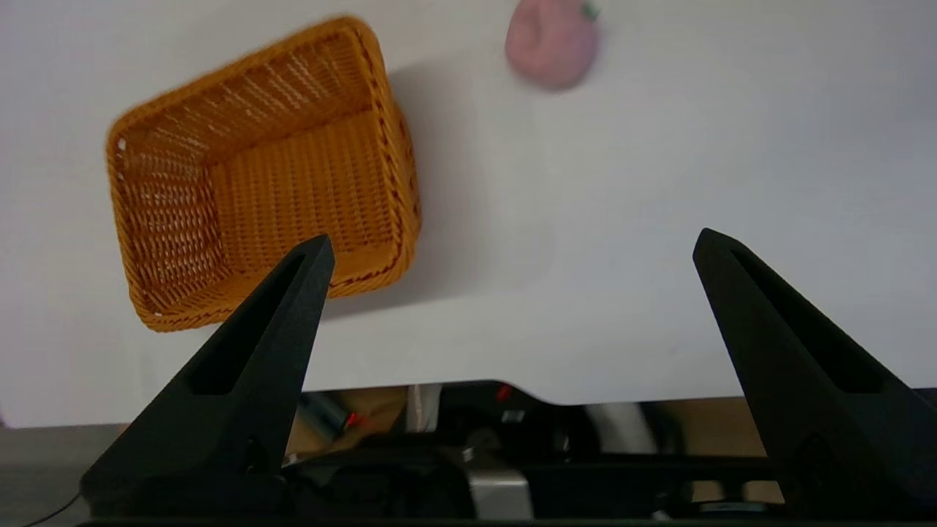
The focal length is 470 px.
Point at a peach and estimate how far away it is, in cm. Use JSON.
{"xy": [553, 40], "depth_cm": 35.1}
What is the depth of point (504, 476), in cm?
40.8
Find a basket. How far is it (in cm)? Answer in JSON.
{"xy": [271, 176], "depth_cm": 48.4}
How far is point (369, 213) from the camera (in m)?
0.44
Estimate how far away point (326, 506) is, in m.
0.47
